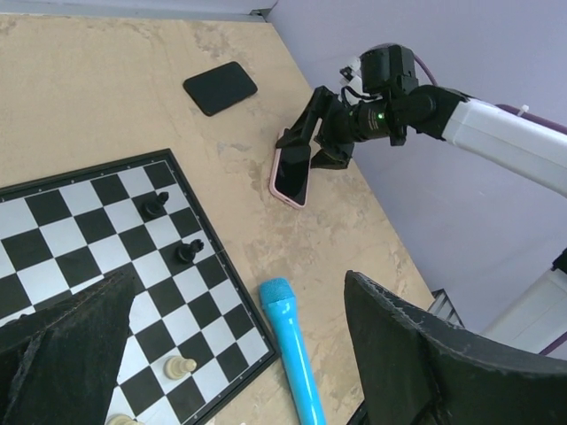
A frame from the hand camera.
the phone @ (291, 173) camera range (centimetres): 67.2
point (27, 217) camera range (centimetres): 36.6
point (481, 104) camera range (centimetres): 46.2
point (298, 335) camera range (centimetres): 50.7
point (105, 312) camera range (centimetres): 11.5
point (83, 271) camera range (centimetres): 38.1
